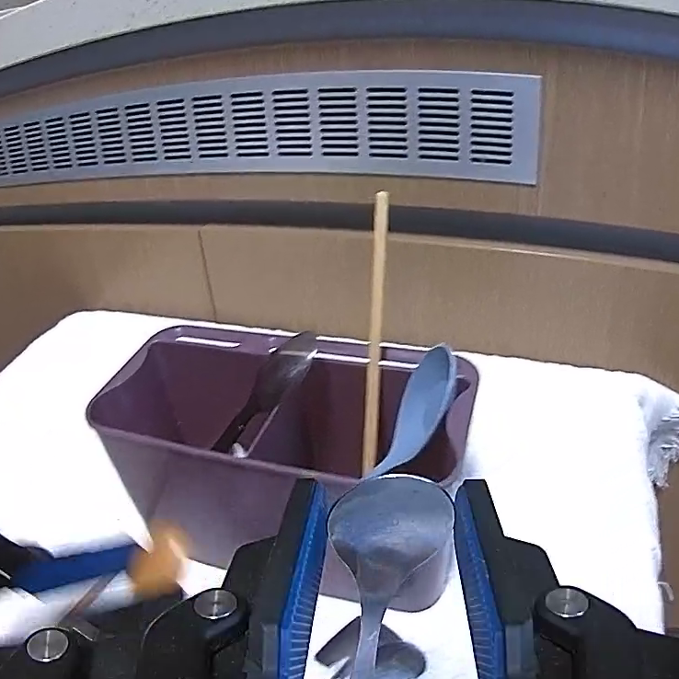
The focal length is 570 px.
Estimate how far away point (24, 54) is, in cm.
39.6
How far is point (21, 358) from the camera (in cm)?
47.7
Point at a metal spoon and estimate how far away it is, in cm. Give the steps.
Location: (288, 365)
Edges: (226, 426), (317, 336)
Size in pixels = √((317 - 226)² + (426 - 336)²) = 128 px
Physical size ≈ 6.8 cm
Distance = focal length × physical size / size in pixels = 570 × 6.8 / 128 = 30.3 cm
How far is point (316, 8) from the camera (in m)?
0.35
